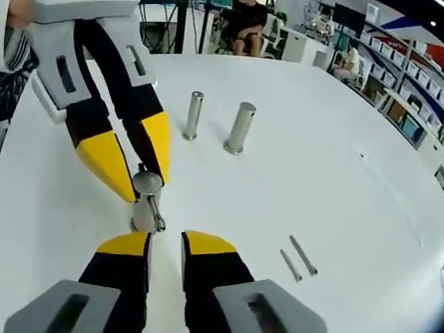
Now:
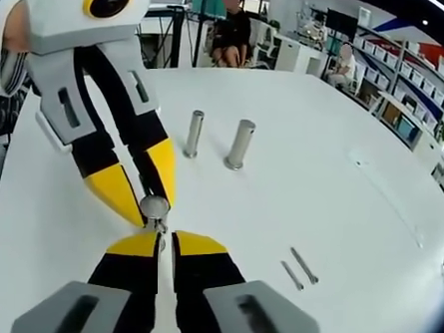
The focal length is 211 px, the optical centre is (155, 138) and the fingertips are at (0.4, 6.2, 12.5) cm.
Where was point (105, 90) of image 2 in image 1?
[102, 64]
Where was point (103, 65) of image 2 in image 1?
[102, 39]
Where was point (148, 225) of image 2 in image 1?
[140, 200]
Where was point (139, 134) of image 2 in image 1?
[134, 104]
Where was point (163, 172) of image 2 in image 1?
[159, 147]
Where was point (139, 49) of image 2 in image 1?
[138, 26]
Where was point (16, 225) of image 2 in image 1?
[12, 205]
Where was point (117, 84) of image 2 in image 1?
[115, 57]
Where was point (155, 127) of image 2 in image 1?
[150, 99]
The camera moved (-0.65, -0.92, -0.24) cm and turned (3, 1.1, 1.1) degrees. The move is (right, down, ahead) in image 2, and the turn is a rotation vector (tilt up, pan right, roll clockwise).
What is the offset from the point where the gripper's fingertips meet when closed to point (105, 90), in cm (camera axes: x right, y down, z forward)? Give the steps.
In image 1: (102, 64)
Lens distortion: too large to triangulate
Estimated depth ≈ 15.1 cm
Right of the camera ≈ -3.7 cm
Down from the camera ≈ -3.6 cm
From the fingertips = (right, down, depth) - fingertips = (-3.7, -3.6, 15.1) - (0.4, 6.2, 12.5) = (-4.1, -9.8, 2.6) cm
Between the fingers? no
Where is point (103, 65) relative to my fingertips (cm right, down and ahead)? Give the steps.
In image 1: (102, 39)
Lens distortion: too large to triangulate
Estimated depth ≈ 14.0 cm
Right of the camera ≈ -3.7 cm
Down from the camera ≈ -5.2 cm
From the fingertips = (right, down, depth) - fingertips = (-3.7, -5.2, 14.0) - (0.4, 6.2, 12.5) = (-4.1, -11.4, 1.5) cm
Between the fingers? no
